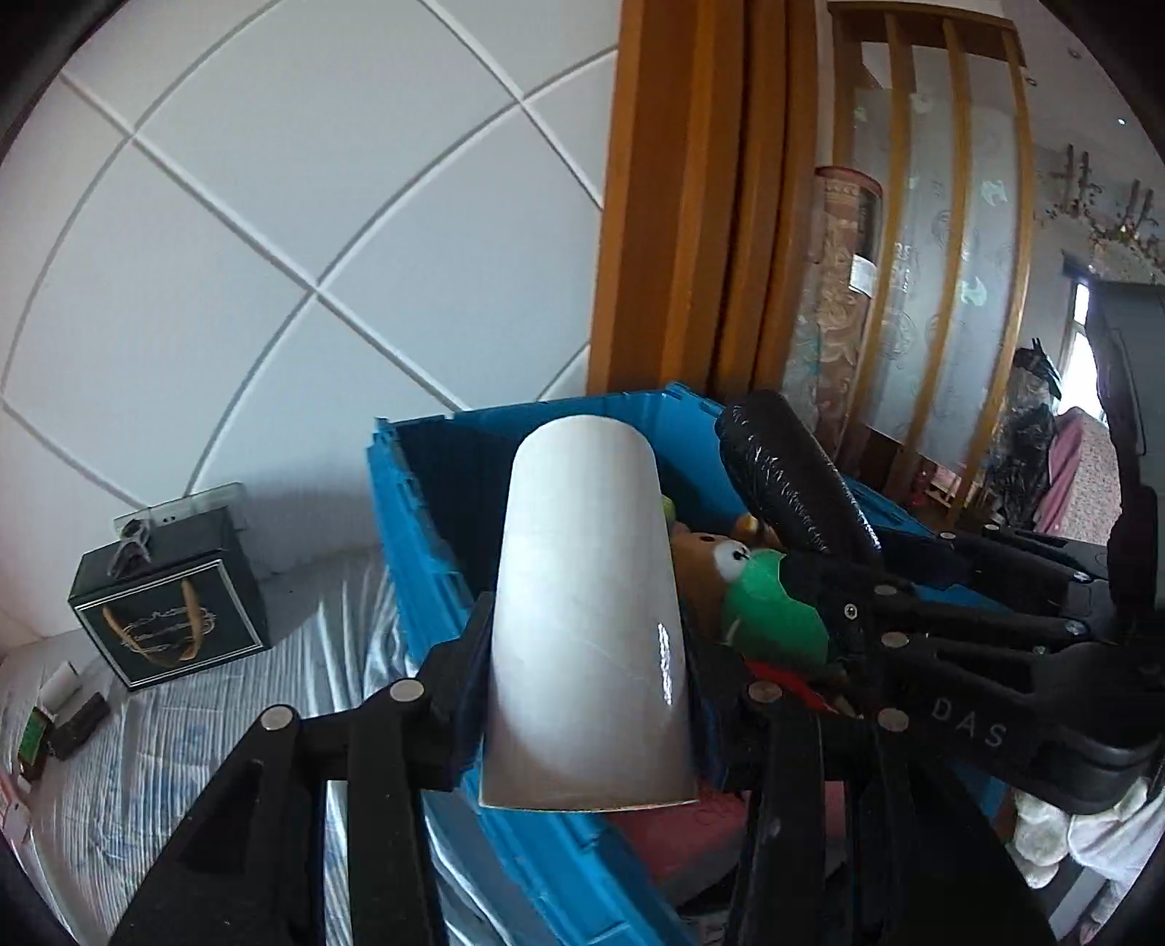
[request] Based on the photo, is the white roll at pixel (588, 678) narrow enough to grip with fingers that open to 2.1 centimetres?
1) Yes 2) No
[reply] 2
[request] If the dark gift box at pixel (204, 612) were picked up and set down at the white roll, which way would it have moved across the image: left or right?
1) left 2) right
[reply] 2
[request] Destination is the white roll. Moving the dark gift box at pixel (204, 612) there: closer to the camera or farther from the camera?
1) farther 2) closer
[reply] 2
